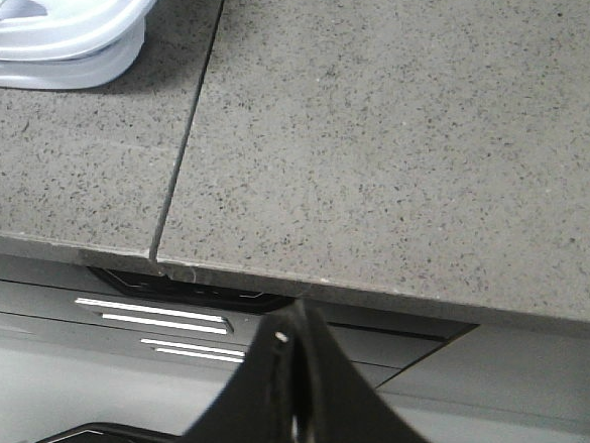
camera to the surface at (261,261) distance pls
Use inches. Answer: ~11.0 in
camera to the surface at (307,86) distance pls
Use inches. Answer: ~12.9 in
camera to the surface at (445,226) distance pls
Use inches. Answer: ~11.3 in
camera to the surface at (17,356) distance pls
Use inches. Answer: ~42.2 in
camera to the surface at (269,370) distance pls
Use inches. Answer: ~3.4 in
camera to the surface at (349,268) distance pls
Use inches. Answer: ~10.9 in
